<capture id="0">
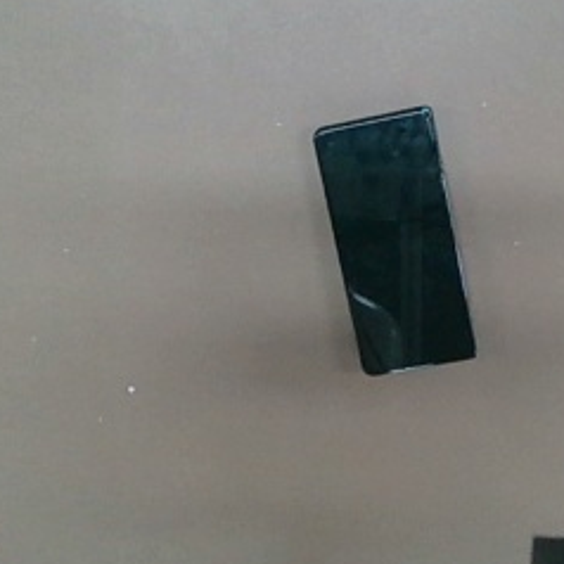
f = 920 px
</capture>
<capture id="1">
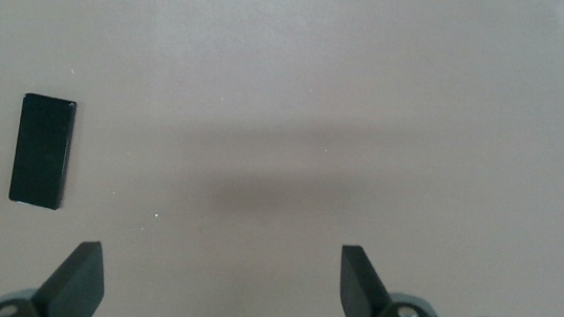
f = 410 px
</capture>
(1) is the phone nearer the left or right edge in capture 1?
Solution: Left
